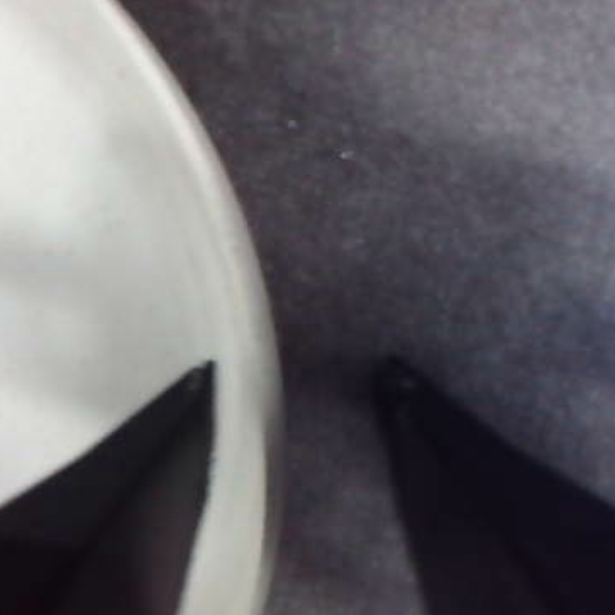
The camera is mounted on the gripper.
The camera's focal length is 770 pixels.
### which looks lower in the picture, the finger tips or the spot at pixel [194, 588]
the spot at pixel [194, 588]

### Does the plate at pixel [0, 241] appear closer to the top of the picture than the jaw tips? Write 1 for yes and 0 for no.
1

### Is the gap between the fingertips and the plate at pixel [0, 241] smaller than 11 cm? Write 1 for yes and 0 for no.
1

